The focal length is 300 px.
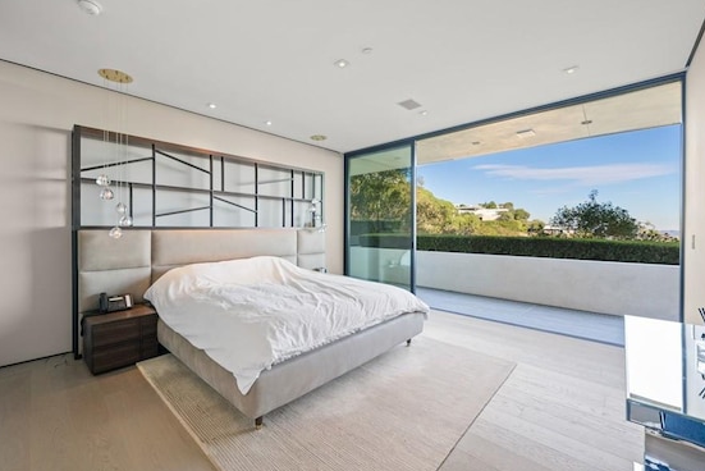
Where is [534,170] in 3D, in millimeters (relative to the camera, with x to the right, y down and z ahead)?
(3867, -1384, 6763)

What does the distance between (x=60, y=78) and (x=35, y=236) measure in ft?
5.30

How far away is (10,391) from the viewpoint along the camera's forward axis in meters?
2.19

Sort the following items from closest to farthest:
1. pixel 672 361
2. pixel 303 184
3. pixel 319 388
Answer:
pixel 672 361
pixel 319 388
pixel 303 184

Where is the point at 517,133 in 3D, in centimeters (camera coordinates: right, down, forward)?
(260, -162, 499)

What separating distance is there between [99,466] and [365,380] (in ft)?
6.14

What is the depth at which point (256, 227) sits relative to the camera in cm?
445

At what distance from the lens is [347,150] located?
5959 mm

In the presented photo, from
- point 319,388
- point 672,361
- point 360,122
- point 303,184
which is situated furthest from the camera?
point 303,184

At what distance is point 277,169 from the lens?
4.82 metres

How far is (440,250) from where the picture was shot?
302 inches

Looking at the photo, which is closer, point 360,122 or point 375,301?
point 375,301

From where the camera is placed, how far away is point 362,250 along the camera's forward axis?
5.91 meters

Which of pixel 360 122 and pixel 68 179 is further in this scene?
pixel 360 122

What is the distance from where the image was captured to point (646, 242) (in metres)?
5.60

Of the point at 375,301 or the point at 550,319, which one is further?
the point at 550,319

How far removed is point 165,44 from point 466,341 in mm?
4307

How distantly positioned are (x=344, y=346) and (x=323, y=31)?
252cm

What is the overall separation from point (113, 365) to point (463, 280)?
623 cm

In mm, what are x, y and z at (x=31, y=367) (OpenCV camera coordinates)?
(-3011, 1239, 2551)

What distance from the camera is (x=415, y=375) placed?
9.09ft

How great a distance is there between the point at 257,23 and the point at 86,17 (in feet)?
4.06

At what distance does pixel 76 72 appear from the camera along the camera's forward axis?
9.15 ft
